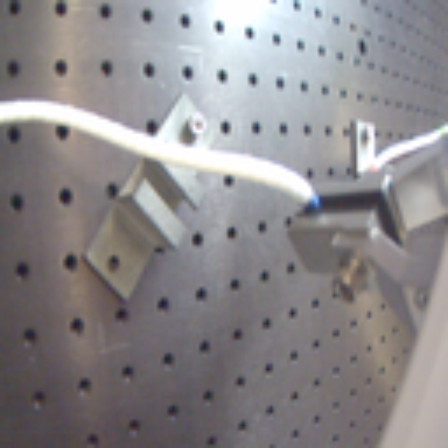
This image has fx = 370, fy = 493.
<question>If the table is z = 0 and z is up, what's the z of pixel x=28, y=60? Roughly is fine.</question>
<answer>approx. 0.00 meters</answer>
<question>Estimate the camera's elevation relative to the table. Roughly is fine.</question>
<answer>approx. 0.18 meters</answer>
